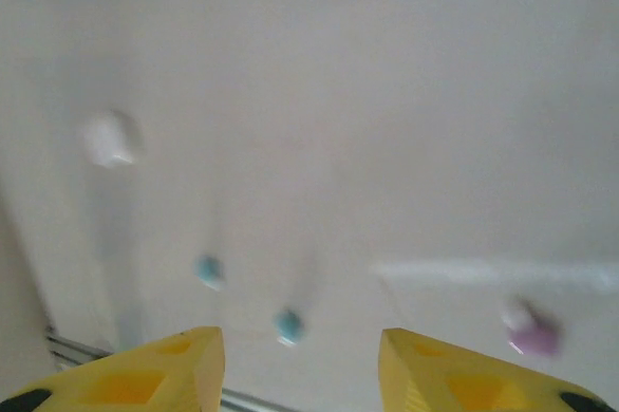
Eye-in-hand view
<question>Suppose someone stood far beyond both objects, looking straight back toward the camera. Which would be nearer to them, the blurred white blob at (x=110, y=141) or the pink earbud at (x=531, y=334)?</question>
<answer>The blurred white blob.</answer>
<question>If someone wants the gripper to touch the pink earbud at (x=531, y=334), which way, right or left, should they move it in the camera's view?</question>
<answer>Right.</answer>
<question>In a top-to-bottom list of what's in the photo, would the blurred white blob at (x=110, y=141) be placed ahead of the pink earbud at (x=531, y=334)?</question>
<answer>Yes.</answer>
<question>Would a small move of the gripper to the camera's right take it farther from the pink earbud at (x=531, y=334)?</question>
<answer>No.</answer>
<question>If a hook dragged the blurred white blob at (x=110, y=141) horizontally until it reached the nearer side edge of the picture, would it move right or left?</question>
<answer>Left.</answer>
